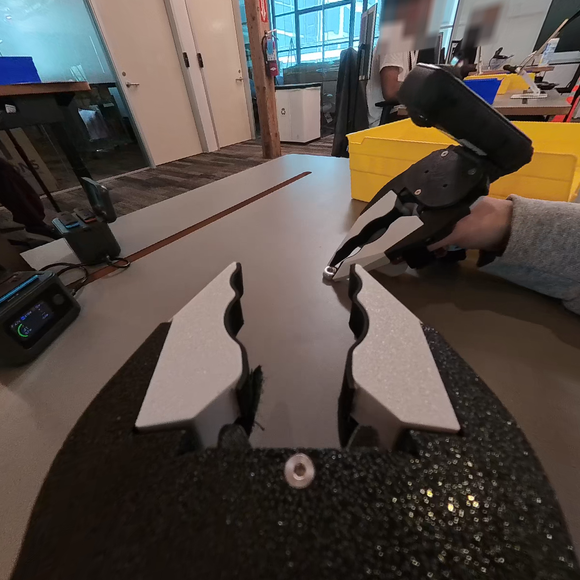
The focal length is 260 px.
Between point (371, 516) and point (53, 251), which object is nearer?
point (371, 516)

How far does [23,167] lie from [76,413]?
3.911 metres

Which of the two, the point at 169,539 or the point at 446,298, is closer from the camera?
the point at 169,539

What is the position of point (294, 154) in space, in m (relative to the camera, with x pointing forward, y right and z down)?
(0.795, 0.018, -0.415)

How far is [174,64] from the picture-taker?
3539mm

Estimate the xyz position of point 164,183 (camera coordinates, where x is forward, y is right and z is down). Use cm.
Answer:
(304.0, -142.7, -123.2)

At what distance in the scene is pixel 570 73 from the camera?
351.1 cm

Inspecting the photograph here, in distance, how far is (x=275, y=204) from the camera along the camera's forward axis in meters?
0.481

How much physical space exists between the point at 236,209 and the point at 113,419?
449 millimetres

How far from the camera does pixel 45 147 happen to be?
2.865 meters

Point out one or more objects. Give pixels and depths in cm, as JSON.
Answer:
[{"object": "nut", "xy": [328, 271], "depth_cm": 29.4}, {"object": "yellow bin", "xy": [394, 161], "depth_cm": 37.8}]

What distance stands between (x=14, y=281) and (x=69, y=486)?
0.873ft

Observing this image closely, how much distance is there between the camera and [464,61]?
2662 mm

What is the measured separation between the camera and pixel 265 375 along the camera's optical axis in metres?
0.200

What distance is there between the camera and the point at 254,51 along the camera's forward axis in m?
2.985

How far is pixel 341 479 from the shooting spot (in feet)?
0.158

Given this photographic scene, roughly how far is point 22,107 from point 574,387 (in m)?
1.783
